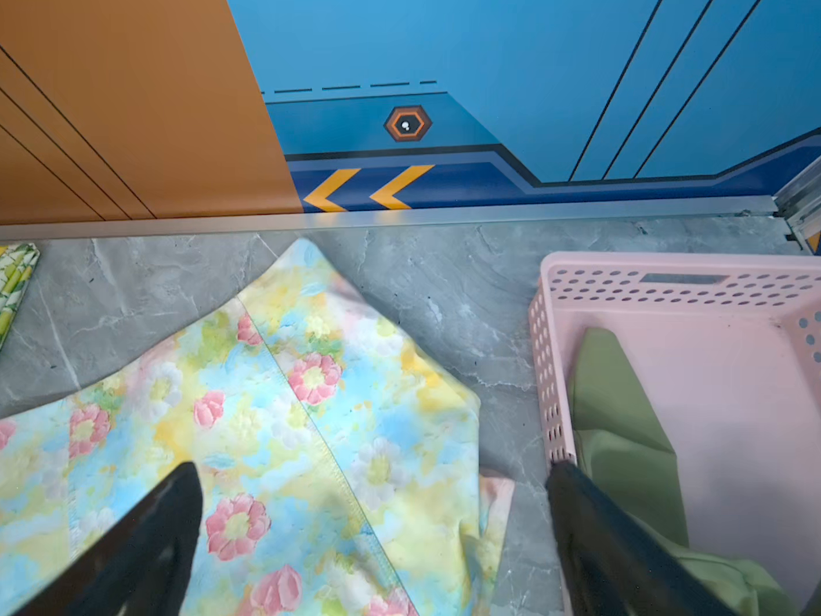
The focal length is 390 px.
Answer: to be horizontally centred in the photo, the pink basket located at x=704, y=281 moves left.
The direction the olive green skirt must move sideways to be horizontally centred in the image is left.
Looking at the image, the olive green skirt is positioned relative to the pink basket located at x=704, y=281 in this vertical direction: down.
